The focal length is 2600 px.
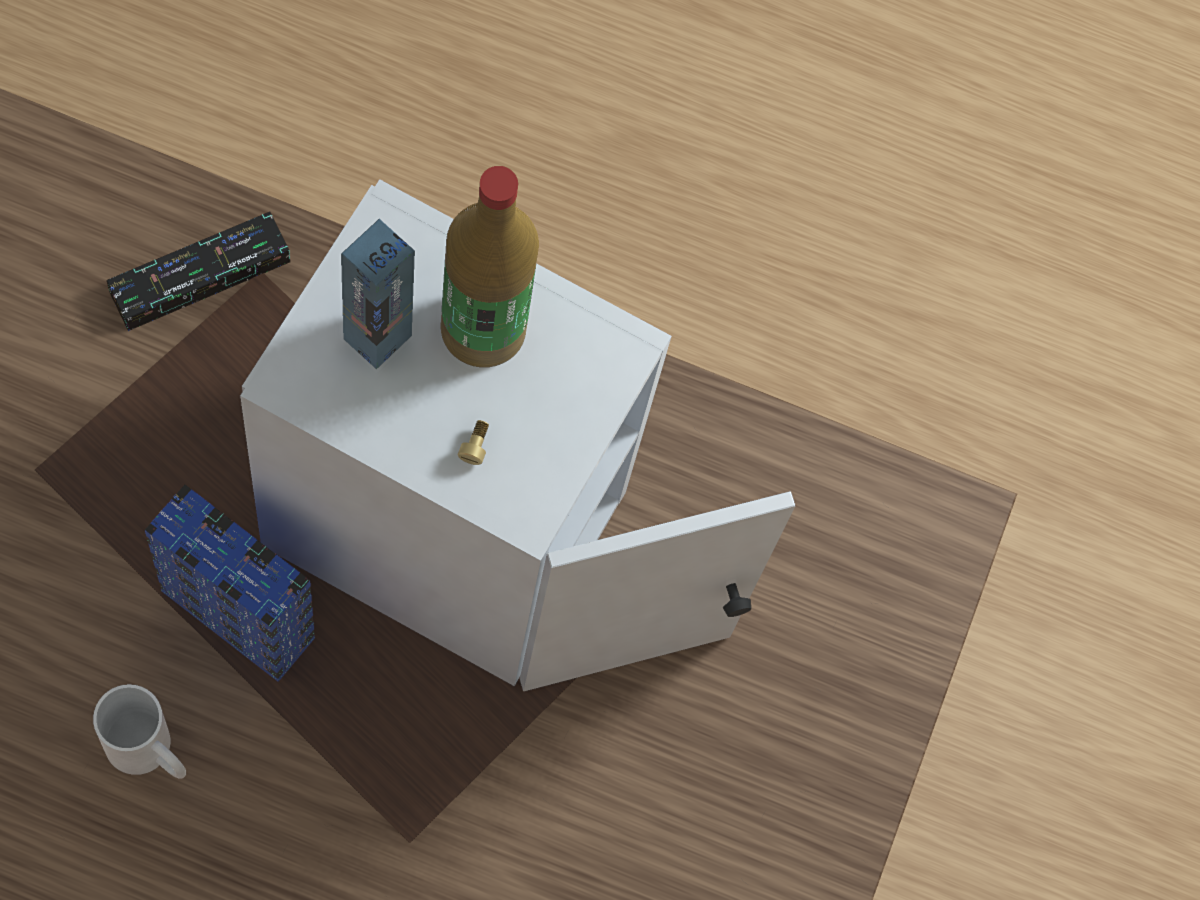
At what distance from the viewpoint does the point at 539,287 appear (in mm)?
2315

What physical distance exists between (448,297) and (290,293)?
2.047ft

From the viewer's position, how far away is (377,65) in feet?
12.323

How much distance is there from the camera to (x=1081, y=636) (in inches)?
140.14

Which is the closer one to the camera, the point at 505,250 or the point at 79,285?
the point at 505,250

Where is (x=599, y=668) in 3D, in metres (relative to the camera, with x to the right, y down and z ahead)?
(-0.001, 0.223, 2.648)

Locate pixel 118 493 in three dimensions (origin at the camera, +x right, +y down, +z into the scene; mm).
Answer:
(-498, 45, 2684)

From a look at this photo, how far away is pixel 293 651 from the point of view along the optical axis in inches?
102.37

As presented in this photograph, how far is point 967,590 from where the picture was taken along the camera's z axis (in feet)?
8.949

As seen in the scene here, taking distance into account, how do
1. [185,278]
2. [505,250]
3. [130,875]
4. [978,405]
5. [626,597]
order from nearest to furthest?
[505,250] < [626,597] < [130,875] < [185,278] < [978,405]

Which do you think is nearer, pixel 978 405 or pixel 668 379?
pixel 668 379

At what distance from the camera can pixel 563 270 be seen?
367.5cm

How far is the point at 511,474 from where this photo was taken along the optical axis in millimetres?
2255

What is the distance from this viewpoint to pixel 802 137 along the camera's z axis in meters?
3.774

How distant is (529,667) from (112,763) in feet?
1.404

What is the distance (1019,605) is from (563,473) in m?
1.455

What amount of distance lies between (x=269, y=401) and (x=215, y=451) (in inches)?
18.33

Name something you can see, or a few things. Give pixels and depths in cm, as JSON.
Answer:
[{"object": "bolt", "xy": [474, 445], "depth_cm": 223.7}]
